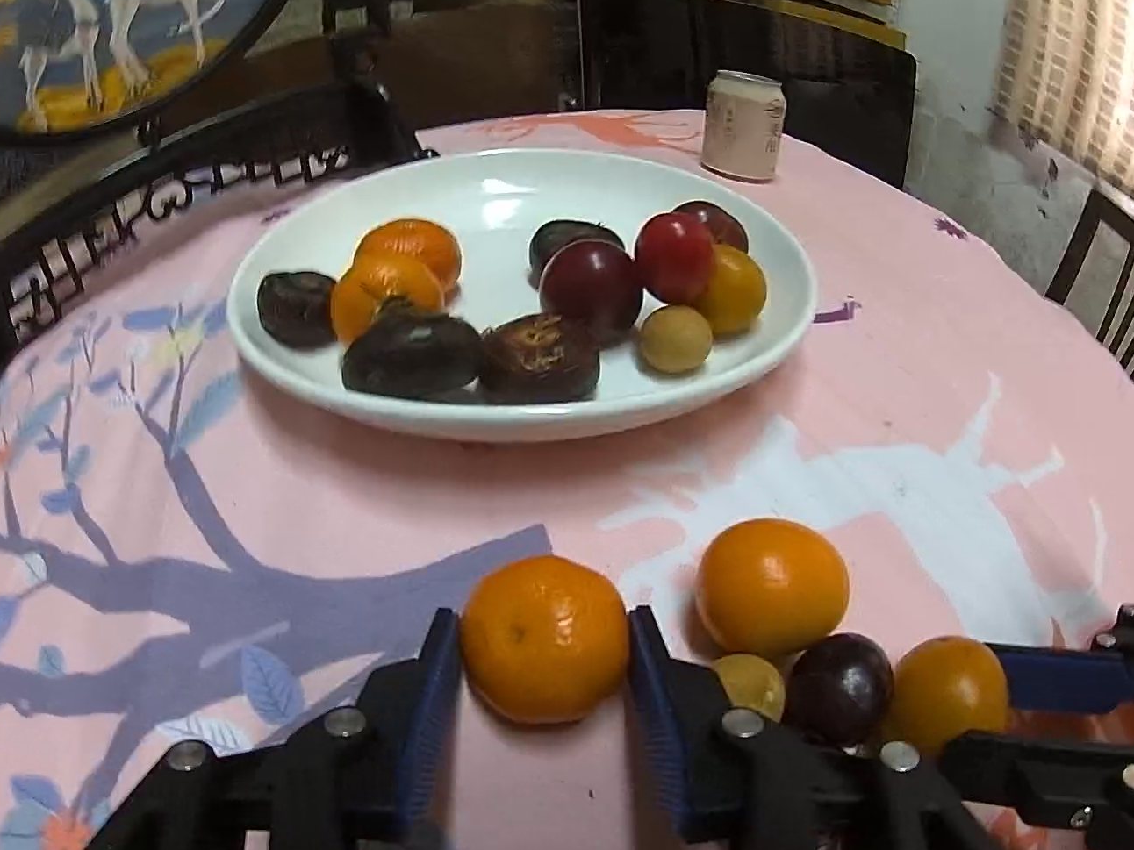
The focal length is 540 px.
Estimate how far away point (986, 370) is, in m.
0.20
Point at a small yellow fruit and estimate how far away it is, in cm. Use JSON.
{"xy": [751, 687], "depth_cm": 10.2}
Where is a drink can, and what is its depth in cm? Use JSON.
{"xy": [747, 125], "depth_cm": 32.6}
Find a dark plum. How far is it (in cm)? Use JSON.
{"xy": [843, 687], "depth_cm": 9.6}
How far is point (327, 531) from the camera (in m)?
0.15
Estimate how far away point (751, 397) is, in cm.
18.9
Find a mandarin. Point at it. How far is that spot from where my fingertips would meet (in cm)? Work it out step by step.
Where the fingertips would meet: at (538, 624), depth ≈ 13.1 cm
Mandarin: at (545, 621), depth ≈ 10.7 cm
Ahead = object depth - fingertip depth = 10.7 - 13.1 = -2.4 cm
Right of the fingertips ≈ 0.1 cm
Down from the fingertips ≈ -0.7 cm
Distance = √(ahead² + right² + down²) = √((-2.4)² + 0.1² + (-0.7)²) = 2.5 cm
